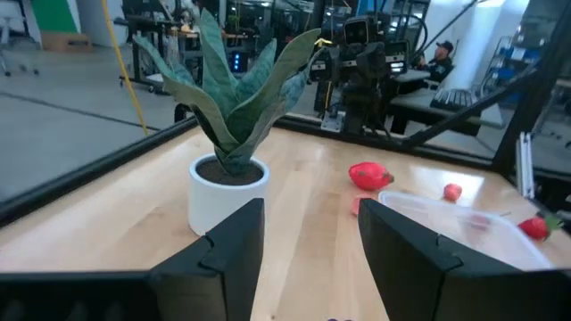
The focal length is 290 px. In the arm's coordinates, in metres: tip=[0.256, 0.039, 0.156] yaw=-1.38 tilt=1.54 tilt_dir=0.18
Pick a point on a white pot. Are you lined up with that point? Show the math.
White pot: pixel (215, 199)
Spot straight below the gripper: below the picture
Offset right in the picture ≈ -0.074 m
Offset up in the picture ≈ 0.178 m
Picture right, in the arm's axes = (cos(yaw), sin(yaw)) = (cos(-1.38), sin(-1.38)) = (0.190, -0.982)
Picture up, in the arm's axes = (-sin(yaw), cos(yaw)) = (0.982, 0.190)
Move = offset right × picture right + offset up × picture up = -0.074 × (0.190, -0.982) + 0.178 × (0.982, 0.190) = (0.161, 0.106) m
Goal = tip + move = (0.256, 0.039) + (0.161, 0.106) = (0.417, 0.145) m
Length of the move = √(0.161² + 0.106²) = 0.193 m
Lined up (within 0.02 m)? 0.193 ≥ 0.02, so no
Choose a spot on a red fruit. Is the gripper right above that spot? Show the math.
Red fruit: pixel (371, 177)
Spot straight below the gripper: below the picture
Offset right in the picture ≈ 0.151 m
Offset up in the picture ≈ 0.349 m
Picture right, in the arm's axes = (cos(yaw), sin(yaw)) = (cos(-1.38), sin(-1.38)) = (0.190, -0.982)
Picture up, in the arm's axes = (-sin(yaw), cos(yaw)) = (0.982, 0.190)
Move = offset right × picture right + offset up × picture up = 0.151 × (0.190, -0.982) + 0.349 × (0.982, 0.190) = (0.371, -0.082) m
Goal = tip + move = (0.256, 0.039) + (0.371, -0.082) = (0.627, -0.043) m
Length of the move = √(0.371² + (-0.082)²) = 0.380 m
Lined up (within 0.02 m)? 0.380 ≥ 0.02, so no
